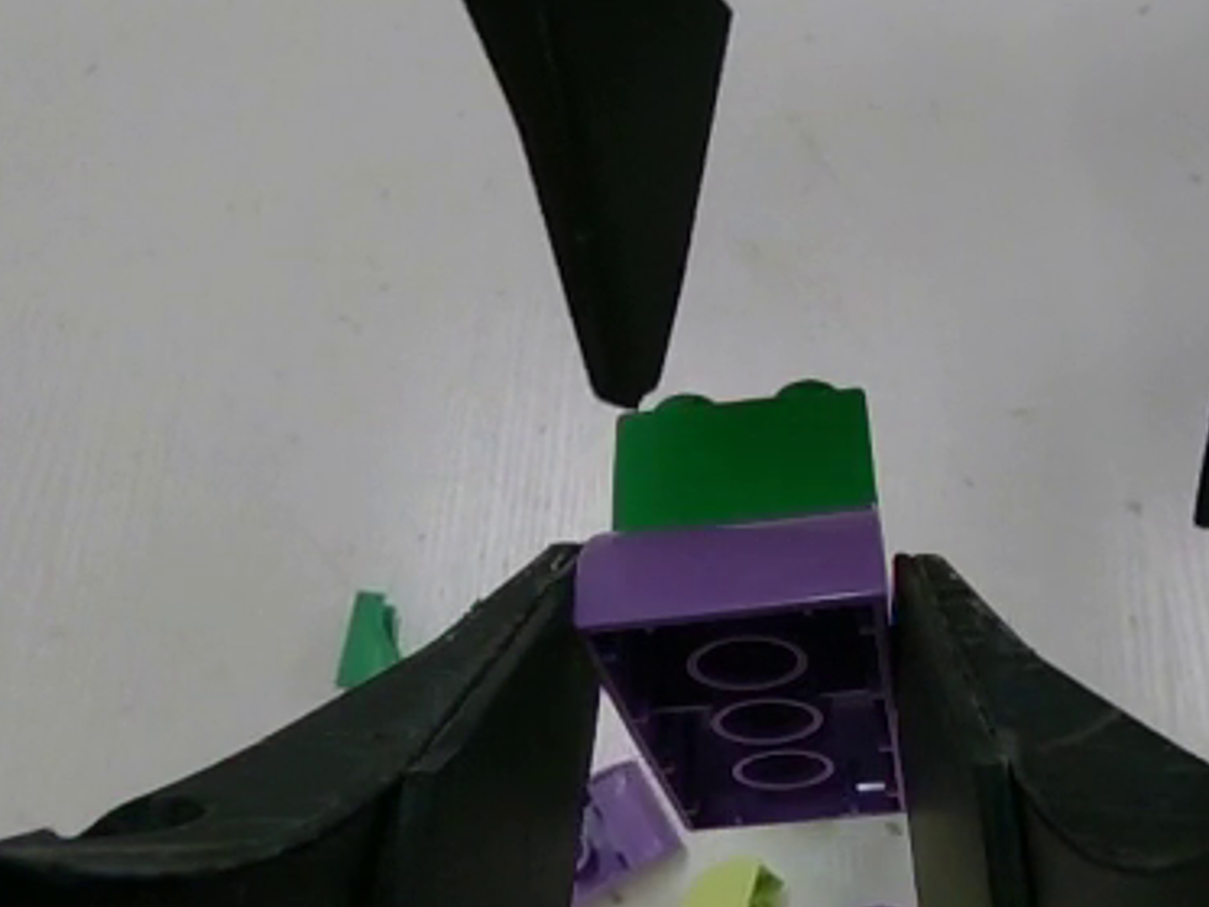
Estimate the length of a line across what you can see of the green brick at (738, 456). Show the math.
Actual size ≈ 3.1 cm
Edge pixels: (614, 470), (869, 443)
Size in pixels = √((869 - 614)² + (470 - 443)²) = 256 px
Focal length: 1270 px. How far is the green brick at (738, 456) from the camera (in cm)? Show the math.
Depth = focal length · actual size / size in pixels = 1270 · 3.1 / 256 = 15.4 cm
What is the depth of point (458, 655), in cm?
10.8
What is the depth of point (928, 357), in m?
0.476
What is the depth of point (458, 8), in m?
0.537
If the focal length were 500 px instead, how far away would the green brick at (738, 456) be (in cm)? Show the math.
Depth = focal length · actual size / size in pixels = 500 · 3.1 / 256 = 6.1 cm
